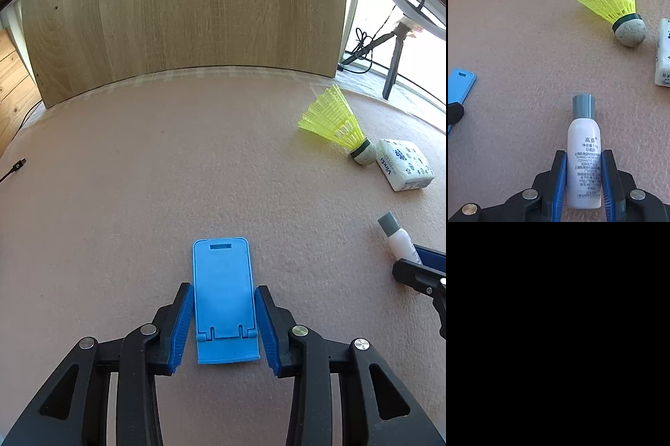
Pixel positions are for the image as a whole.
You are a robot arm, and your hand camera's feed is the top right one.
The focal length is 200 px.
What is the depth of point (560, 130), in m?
0.14
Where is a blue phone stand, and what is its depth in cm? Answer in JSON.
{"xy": [453, 97], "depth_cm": 16.3}
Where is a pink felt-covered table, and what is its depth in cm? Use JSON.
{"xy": [518, 35], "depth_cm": 19.2}
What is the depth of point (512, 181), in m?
0.13
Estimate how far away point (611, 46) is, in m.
0.17
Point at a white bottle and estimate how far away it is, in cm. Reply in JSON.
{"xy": [584, 165], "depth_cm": 10.9}
